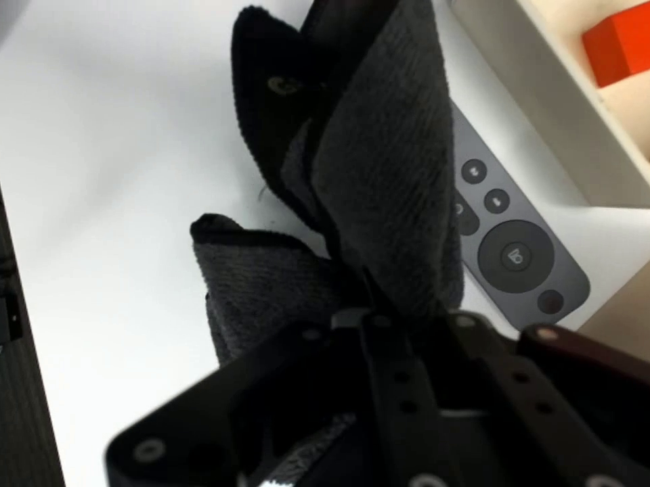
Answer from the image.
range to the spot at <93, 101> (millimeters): 278
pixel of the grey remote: <516, 256>
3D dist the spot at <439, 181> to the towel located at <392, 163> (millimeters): 13
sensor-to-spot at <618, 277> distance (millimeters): 273
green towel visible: N
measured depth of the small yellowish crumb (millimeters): Not found
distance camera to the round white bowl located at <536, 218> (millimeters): No round white bowl in view
